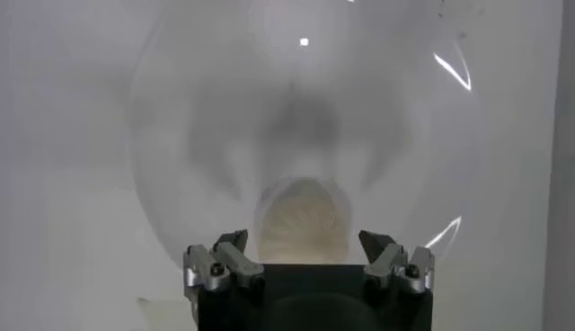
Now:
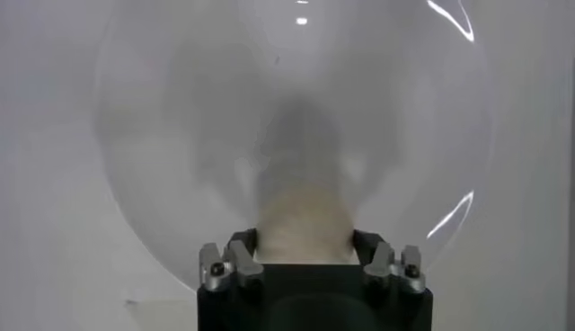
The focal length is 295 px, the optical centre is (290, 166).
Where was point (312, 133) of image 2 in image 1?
[317, 153]
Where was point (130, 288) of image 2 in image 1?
[142, 284]
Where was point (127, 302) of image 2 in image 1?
[138, 299]
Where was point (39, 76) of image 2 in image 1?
[78, 87]
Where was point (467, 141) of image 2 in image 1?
[454, 169]
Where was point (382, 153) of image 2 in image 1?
[378, 174]
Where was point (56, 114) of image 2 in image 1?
[89, 121]
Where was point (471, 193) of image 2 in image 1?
[455, 216]
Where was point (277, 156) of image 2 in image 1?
[285, 171]
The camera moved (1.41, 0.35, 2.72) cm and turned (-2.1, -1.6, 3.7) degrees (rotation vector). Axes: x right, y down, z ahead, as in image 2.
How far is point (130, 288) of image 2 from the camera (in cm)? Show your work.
In image 1: (142, 284)
Lens distortion: small
Without the rotation = (142, 284) rotated by (2.1, 1.6, -3.7) degrees = (161, 279)
Disparity in x = 161 - 130 = 31 px
Pixels from centre = 161 - 290 = -129 px
Depth = (focal length * move right - pixels from centre * move ahead) / disparity = (295 * 1.41 - (-129) * 2.72) / 31 = (415.95 - (-350.88)) / 31 = 766.83 / 31 = 24.7 cm
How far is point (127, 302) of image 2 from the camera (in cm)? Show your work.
In image 1: (138, 299)
Lens distortion: small
Without the rotation = (138, 299) rotated by (2.1, 1.6, -3.7) degrees = (159, 293)
Disparity in x = 159 - 127 = 32 px
Pixels from centre = 159 - 290 = -131 px
Depth = (focal length * move right - pixels from centre * move ahead) / disparity = (295 * 1.41 - (-131) * 2.72) / 32 = (415.95 - (-356.32)) / 32 = 772.27 / 32 = 24.1 cm
